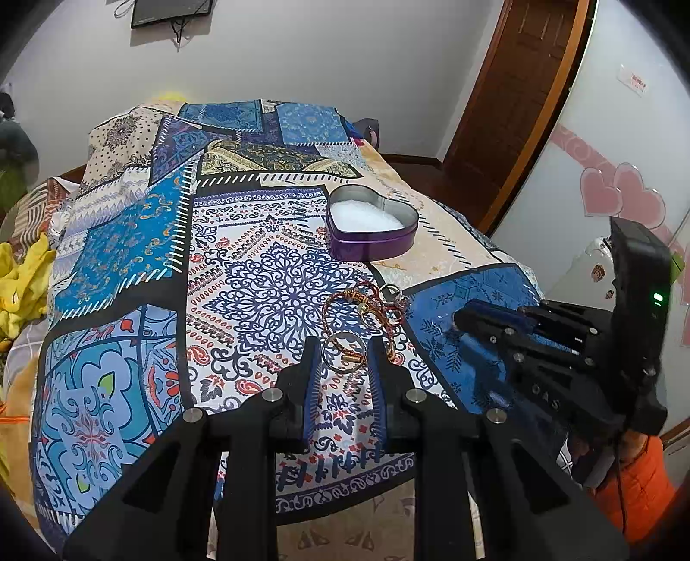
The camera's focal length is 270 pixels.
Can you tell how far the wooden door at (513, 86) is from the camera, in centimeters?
121.8 centimeters
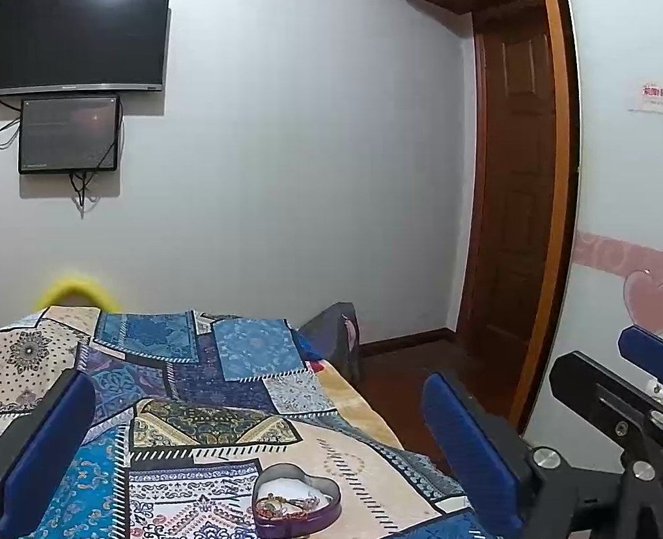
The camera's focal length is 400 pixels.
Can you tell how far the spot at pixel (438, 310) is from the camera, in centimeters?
243.4 centimeters
